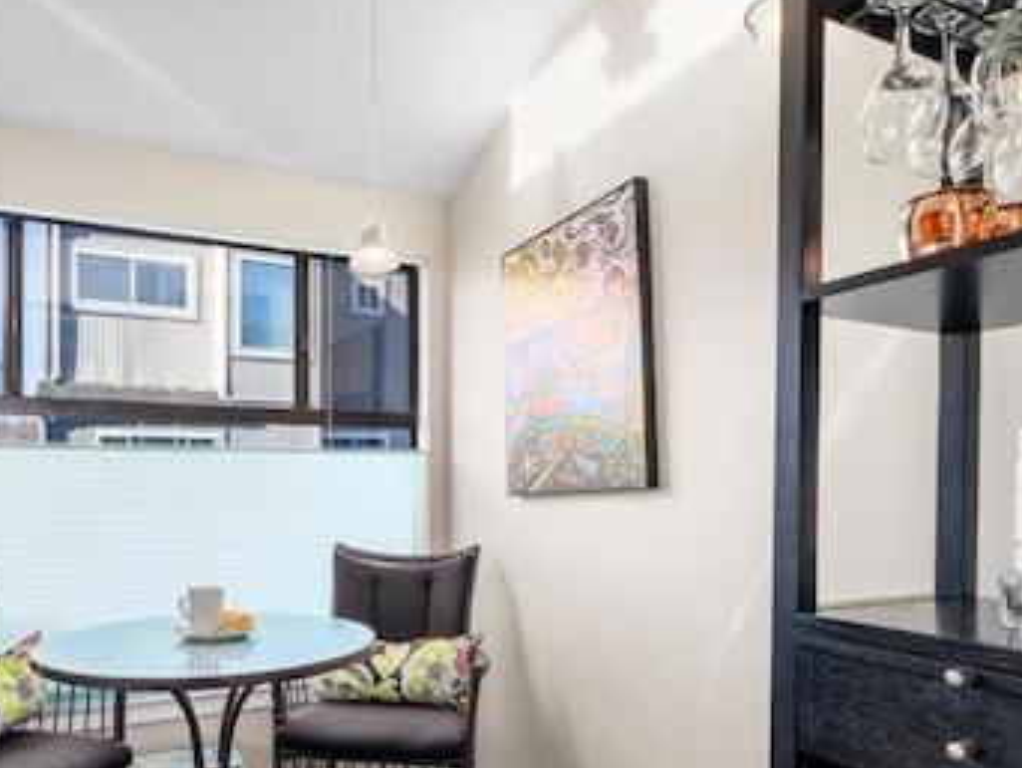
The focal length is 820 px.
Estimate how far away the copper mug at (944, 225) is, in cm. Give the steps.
Edge pixels: (902, 229), (996, 202)
Actual size ≈ 13.6 cm
Size in pixels = √((996 - 902)² + (229 - 202)²) = 98 px
Distance = focal length · actual size / size in pixels = 820 · 13.6 / 98 = 113.8 cm
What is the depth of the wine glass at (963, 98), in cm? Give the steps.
Edge pixels: (958, 29), (958, 187)
Actual size ≈ 23.0 cm
Size in pixels = 187 - 29 = 158 px
Distance = focal length · actual size / size in pixels = 820 · 23.0 / 158 = 119.4 cm
